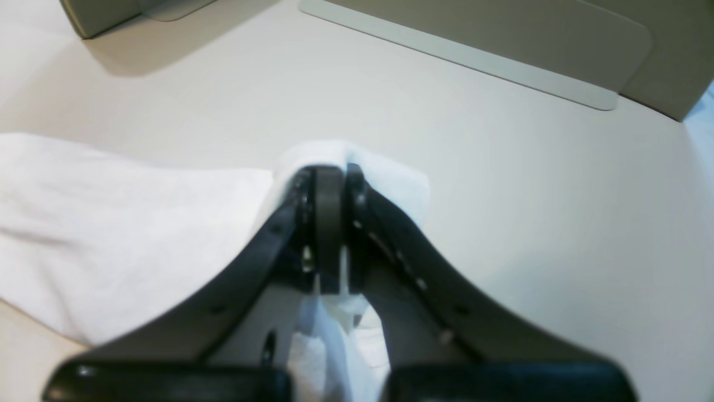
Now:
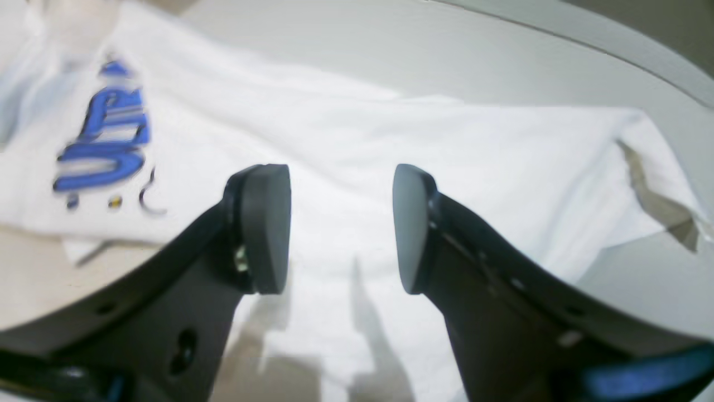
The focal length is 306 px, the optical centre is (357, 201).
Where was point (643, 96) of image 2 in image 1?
[544, 105]
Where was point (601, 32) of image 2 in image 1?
[515, 67]
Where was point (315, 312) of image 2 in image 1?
hidden
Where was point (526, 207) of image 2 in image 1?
[477, 170]
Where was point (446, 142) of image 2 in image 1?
[422, 133]
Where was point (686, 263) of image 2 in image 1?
[576, 197]
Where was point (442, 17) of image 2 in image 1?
[410, 56]
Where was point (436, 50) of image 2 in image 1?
[408, 76]
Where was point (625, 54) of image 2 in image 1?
[531, 81]
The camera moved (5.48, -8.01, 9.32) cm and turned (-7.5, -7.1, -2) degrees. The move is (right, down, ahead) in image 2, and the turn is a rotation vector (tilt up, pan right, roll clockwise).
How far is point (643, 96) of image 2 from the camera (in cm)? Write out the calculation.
Same point in image 1: (544, 105)
Lens distortion: small
With the camera's turn undone = (544, 105) rotated by (7.5, 7.1, 2) degrees = (618, 56)
Shift in y = 56 - 96 = -40 px
Pixels from centre = 56 - 201 = -145 px
Depth = (focal length × move down - pixels from centre × move ahead) / shift = (306 × (-8.01) - (-145) × 9.32) / (-40) = (-2451.06 - (-1351.4)) / (-40) = -1099.66 / (-40) = 27.5 cm
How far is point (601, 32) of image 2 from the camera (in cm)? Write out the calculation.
Same point in image 1: (515, 67)
Lens distortion: small
With the camera's turn undone = (515, 67) rotated by (7.5, 7.1, 2) degrees = (587, 10)
Shift in y = 10 - 32 = -22 px
Pixels from centre = 10 - 201 = -191 px
Depth = (focal length × move down - pixels from centre × move ahead) / shift = (306 × (-8.01) - (-191) × 9.32) / (-22) = (-2451.06 - (-1780.12)) / (-22) = -670.94 / (-22) = 30.5 cm
